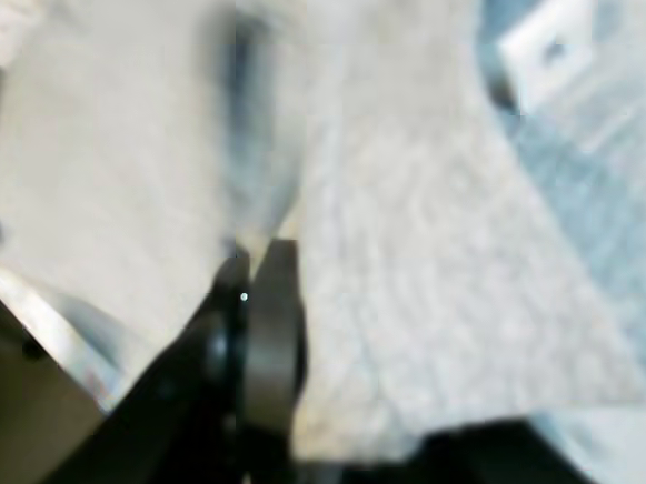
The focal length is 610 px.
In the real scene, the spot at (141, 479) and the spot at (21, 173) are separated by 31.8 centimeters, point to point.
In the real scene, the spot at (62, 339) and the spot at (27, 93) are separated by 14.0 centimeters, point to point.
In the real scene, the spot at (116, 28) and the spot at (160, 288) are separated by 13.6 centimeters, point to point.
